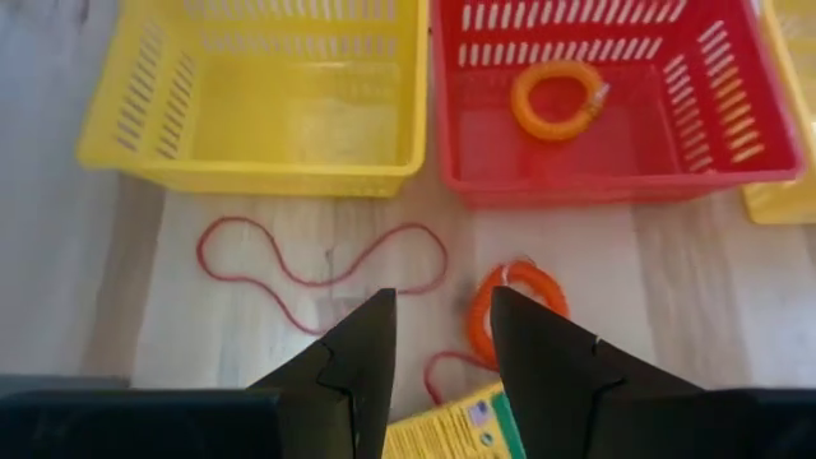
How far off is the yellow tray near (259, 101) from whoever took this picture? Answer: 0.25 metres
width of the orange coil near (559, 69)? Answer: 0.05 metres
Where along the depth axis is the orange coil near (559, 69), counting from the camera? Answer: 0.24 metres
